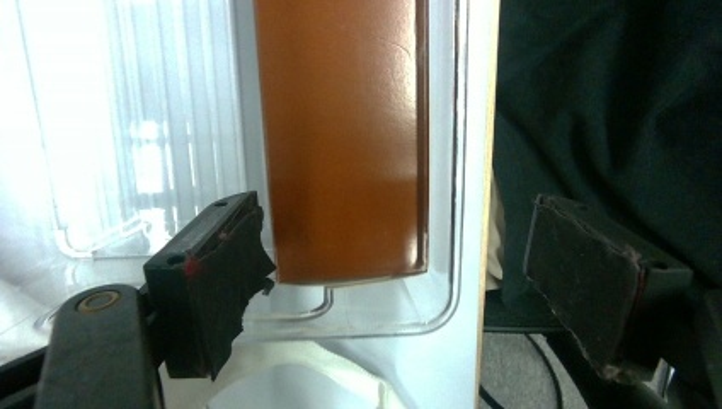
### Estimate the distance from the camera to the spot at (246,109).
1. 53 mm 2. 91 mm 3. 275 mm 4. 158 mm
4

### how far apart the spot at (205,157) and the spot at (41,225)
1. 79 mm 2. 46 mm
1

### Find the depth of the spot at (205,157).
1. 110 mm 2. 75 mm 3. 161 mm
3

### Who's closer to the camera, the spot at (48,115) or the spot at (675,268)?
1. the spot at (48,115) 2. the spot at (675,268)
2

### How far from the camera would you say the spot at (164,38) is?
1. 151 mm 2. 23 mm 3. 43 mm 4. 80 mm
1

